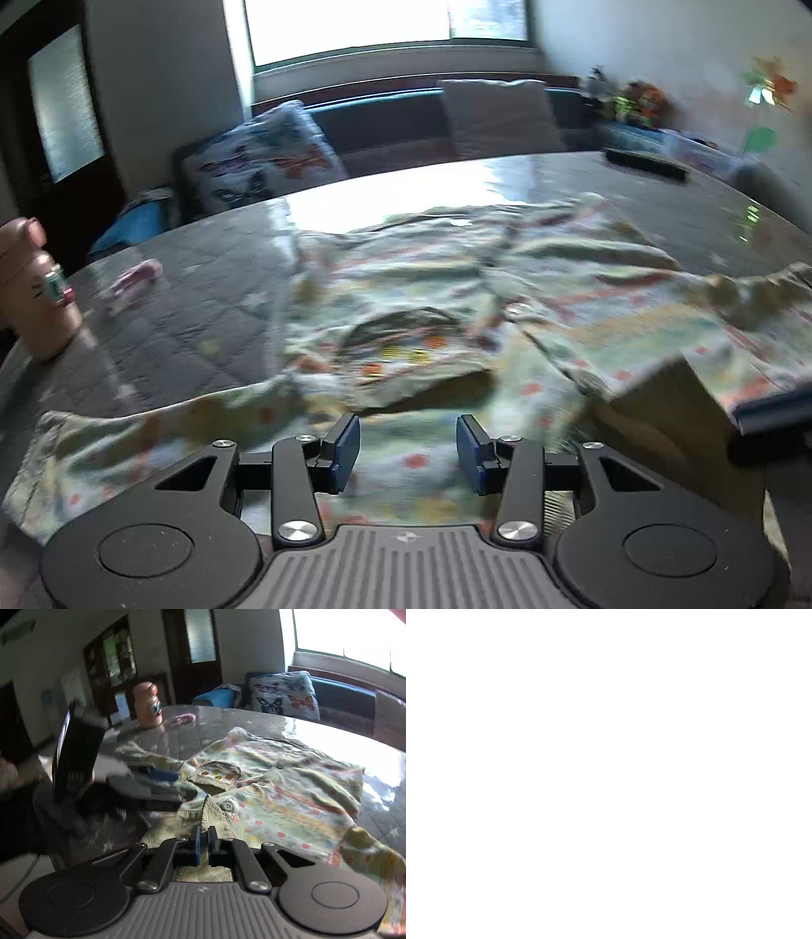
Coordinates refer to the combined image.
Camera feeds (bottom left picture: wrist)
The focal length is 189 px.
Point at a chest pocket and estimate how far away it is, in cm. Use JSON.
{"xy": [215, 774], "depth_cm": 33.5}
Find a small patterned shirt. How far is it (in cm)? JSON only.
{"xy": [279, 787], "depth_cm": 28.9}
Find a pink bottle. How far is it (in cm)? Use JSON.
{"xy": [148, 706], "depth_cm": 55.0}
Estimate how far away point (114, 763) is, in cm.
20.4
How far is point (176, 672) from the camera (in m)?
2.43
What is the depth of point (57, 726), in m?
3.28
